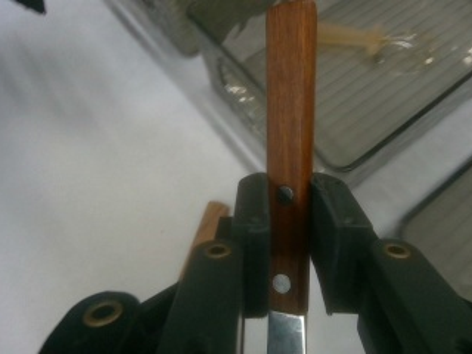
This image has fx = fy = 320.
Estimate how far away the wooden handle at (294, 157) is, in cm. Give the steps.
Actual size: about 1.2 cm
Endpoints: (267, 157), (311, 157)
Size in the image = 311 - 267 = 44 px
Depth = focal length * actual size / size in the image = 320 * 1.2 / 44 = 8.7 cm
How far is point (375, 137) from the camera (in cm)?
25.3
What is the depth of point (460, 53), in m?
0.278
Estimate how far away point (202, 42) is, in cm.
21.7
